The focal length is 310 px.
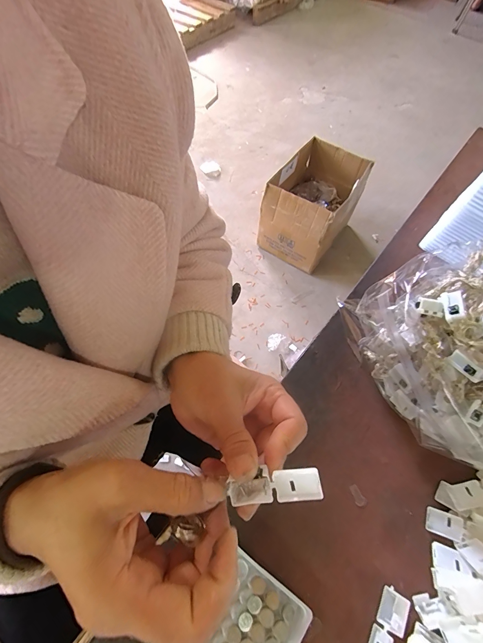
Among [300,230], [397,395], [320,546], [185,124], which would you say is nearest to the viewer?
[185,124]

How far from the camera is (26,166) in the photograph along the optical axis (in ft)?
0.490

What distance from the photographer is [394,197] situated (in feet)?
5.227

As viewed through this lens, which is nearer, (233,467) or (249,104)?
(233,467)

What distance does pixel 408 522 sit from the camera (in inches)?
11.21

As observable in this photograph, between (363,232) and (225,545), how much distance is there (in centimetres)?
149.4

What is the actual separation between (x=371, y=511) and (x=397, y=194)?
1.703 meters

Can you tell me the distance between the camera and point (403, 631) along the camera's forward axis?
23.7 centimetres

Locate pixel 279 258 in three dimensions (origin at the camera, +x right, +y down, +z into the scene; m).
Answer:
(0.159, -0.265, 1.298)

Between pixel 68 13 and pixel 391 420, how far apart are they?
0.404 metres

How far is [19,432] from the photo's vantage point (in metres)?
0.179

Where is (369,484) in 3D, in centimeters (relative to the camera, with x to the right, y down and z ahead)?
(12.4, 15.7, 29.8)

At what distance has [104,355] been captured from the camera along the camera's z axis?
23.6 cm

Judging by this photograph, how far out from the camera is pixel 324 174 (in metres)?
1.309

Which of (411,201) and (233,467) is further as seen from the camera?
(411,201)

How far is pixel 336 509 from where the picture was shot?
0.285 metres

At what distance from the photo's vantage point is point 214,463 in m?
0.217

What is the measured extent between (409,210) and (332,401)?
4.827 feet

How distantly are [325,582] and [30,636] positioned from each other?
32.9 centimetres

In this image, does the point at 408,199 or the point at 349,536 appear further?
the point at 408,199

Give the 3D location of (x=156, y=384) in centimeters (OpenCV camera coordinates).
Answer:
(-8.0, 5.9, 28.8)

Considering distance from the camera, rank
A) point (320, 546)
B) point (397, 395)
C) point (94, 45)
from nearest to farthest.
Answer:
point (94, 45) → point (320, 546) → point (397, 395)

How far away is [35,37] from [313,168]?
1343mm
